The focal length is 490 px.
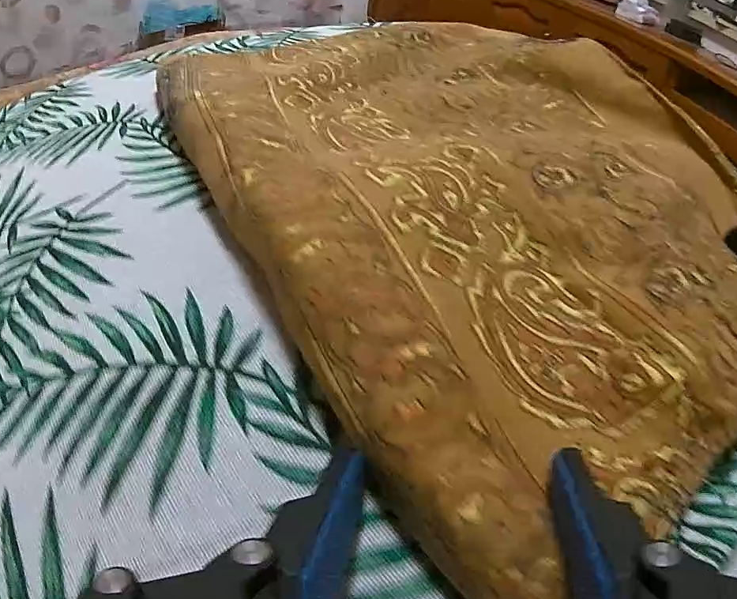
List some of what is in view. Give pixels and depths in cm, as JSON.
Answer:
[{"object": "bed", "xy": [35, 318], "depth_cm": 15.3}]

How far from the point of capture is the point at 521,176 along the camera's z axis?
0.185 m

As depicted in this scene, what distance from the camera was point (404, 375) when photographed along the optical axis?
0.395 feet

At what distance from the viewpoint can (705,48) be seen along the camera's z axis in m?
1.105

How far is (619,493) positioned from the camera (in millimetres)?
99

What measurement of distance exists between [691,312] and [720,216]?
0.335 ft

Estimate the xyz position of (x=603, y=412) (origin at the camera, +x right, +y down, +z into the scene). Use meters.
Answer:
(0.061, 0.029, 0.115)

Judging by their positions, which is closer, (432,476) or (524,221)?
(432,476)

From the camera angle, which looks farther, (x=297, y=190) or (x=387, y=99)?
(x=387, y=99)

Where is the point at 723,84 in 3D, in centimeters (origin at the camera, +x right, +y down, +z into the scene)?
(80.7, -54.3, 85.2)

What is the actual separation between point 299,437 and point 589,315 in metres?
0.093

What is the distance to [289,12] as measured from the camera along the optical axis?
1827mm

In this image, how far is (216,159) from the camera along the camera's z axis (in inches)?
7.40

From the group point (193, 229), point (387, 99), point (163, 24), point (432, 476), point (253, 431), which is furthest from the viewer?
point (163, 24)

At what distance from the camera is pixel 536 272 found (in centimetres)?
15.0

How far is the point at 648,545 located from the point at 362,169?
0.503 ft

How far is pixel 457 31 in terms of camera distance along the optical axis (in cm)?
35.3

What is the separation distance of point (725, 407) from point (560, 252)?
77 millimetres
